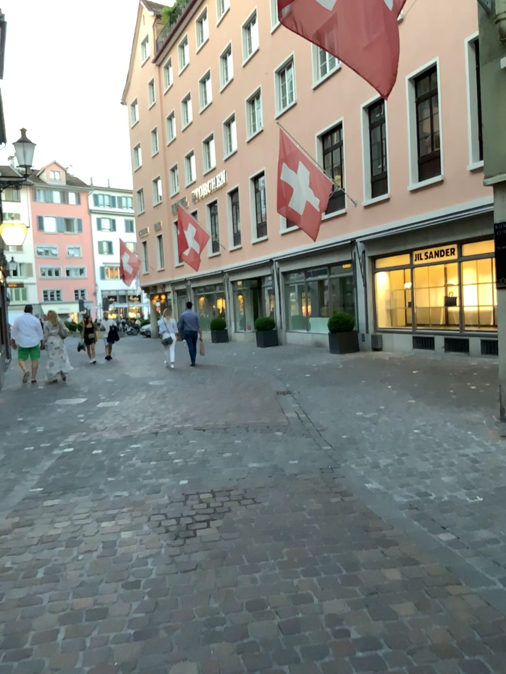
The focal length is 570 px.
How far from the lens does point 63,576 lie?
2.89 meters

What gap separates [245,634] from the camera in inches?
89.6

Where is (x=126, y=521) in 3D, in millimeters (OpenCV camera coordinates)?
(-795, 1217, 3590)

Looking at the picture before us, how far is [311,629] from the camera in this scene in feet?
7.52

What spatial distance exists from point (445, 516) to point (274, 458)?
70.1 inches

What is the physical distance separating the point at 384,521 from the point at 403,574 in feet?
2.28

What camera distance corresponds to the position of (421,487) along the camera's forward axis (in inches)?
158

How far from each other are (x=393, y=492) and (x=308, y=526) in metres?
0.85

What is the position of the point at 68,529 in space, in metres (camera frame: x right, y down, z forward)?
(-1.14, 1.24, 3.52)

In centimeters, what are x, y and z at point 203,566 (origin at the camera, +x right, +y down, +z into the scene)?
(-25, 121, 290)

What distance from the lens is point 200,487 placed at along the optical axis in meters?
4.23

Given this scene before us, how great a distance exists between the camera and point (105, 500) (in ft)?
13.2

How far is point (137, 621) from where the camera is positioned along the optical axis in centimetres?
242

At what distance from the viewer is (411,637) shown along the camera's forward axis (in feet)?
7.27

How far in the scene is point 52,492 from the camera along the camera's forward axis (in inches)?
168
